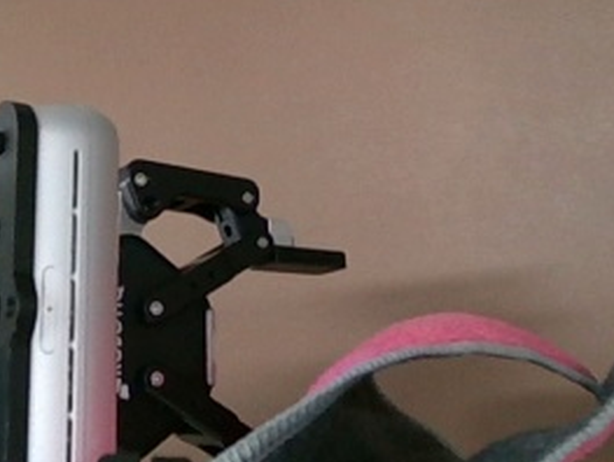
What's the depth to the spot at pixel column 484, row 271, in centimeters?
53.9

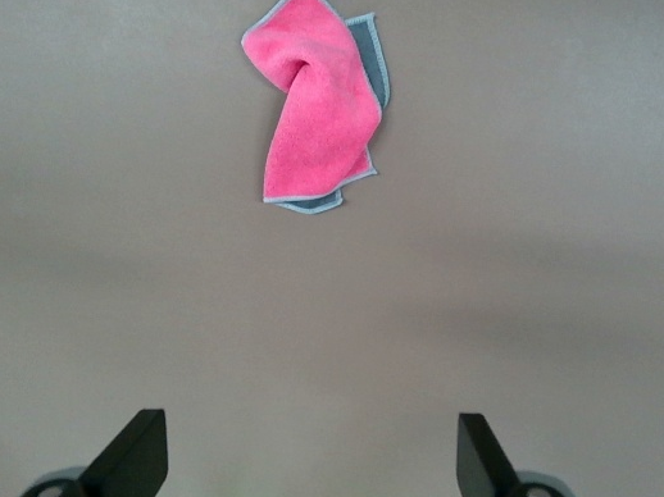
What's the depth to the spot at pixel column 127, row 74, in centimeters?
52.6

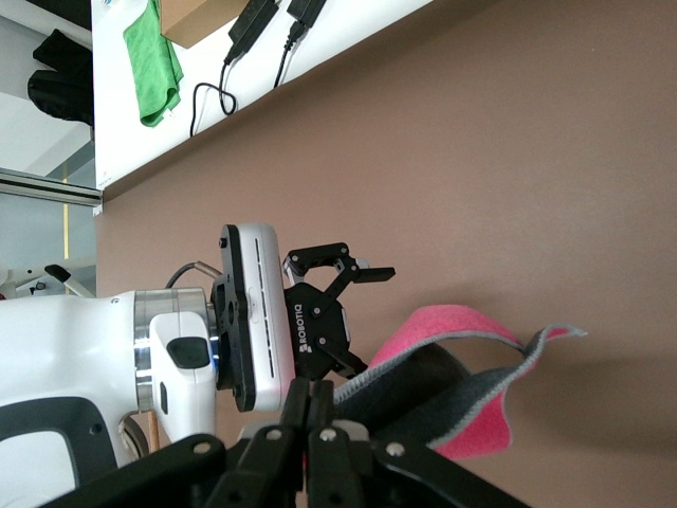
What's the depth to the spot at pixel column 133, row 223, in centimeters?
102.4

